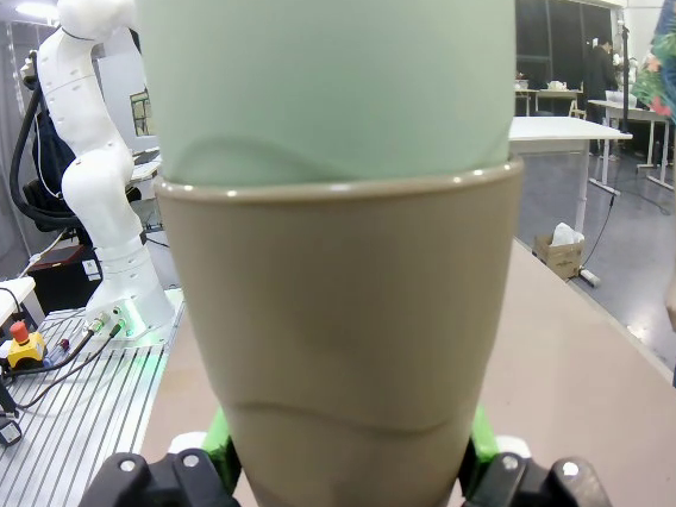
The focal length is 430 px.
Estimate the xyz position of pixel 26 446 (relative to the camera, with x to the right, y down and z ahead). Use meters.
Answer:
(-0.540, 0.333, 0.543)

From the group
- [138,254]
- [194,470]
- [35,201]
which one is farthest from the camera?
[35,201]

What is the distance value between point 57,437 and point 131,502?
70.8 centimetres

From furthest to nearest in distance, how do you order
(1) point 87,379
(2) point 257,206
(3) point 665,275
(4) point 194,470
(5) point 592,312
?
1. (3) point 665,275
2. (1) point 87,379
3. (5) point 592,312
4. (4) point 194,470
5. (2) point 257,206

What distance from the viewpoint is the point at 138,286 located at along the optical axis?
81.5 cm

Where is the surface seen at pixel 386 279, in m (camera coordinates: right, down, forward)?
(0.007, 0.004, 0.065)

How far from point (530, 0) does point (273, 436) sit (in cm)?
718.0

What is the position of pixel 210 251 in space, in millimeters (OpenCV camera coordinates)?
(-21, 0, 68)

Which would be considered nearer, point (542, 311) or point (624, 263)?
point (542, 311)

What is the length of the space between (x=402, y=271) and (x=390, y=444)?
4.0 cm

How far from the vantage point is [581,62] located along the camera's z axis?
5698mm

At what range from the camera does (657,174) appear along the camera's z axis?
13.530ft

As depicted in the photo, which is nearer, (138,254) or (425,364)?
(425,364)

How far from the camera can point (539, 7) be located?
5.33 meters

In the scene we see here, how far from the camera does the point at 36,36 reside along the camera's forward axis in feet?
12.70

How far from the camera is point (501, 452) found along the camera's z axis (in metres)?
0.10

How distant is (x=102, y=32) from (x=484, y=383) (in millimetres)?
827

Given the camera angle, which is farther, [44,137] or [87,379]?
[44,137]

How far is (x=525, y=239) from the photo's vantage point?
2840 millimetres

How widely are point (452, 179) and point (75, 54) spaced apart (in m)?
0.82

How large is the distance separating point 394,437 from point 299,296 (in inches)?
1.50

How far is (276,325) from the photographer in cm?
7.0

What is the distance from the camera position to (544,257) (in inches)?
88.32
